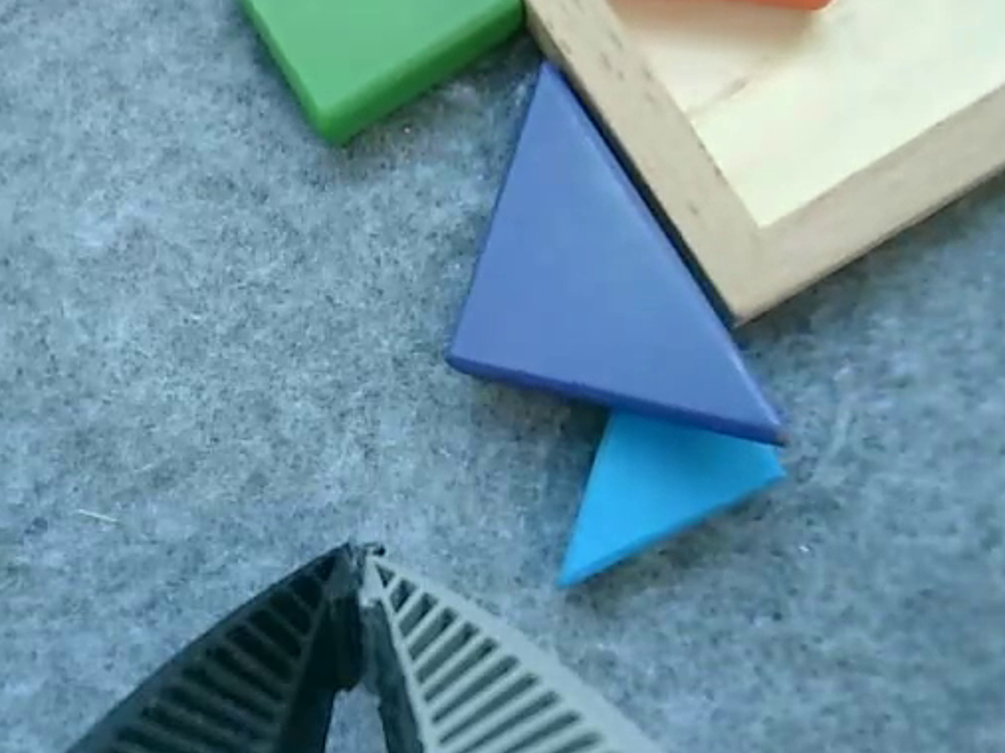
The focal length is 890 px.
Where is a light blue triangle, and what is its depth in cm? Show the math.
Pixel: (661, 476)
Opposite edges: (615, 412), (675, 532)
Size in pixels = sqrt((675 - 615)**2 + (532 - 412)**2) = 134 px
Real size ~ 1.8 cm
Distance from the camera = focal length * real size / size in pixels = 890 * 1.8 / 134 = 12.0 cm
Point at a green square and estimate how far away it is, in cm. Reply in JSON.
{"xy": [361, 36], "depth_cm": 13.4}
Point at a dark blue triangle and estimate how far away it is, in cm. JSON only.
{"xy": [585, 308], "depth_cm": 12.1}
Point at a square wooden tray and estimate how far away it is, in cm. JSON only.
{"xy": [789, 135], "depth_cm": 13.0}
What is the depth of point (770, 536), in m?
0.13
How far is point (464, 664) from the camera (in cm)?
10.0
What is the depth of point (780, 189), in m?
0.13
